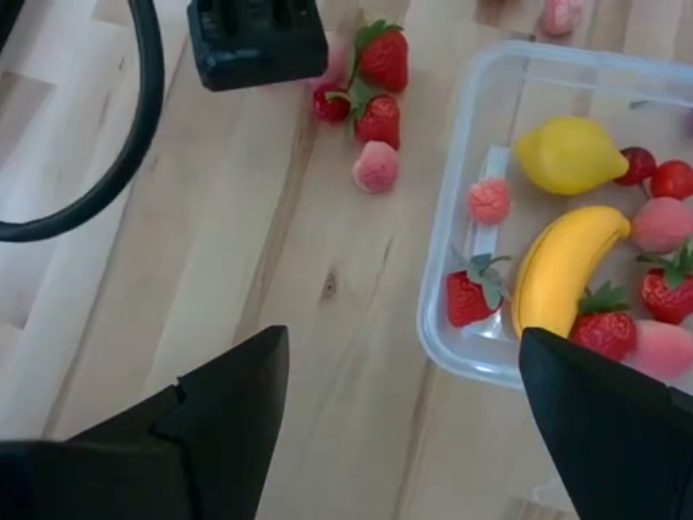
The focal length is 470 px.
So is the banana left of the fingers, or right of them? Right.
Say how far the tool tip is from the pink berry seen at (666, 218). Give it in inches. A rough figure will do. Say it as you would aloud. Nine inches.
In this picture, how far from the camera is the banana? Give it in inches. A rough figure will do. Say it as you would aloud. Ten inches.
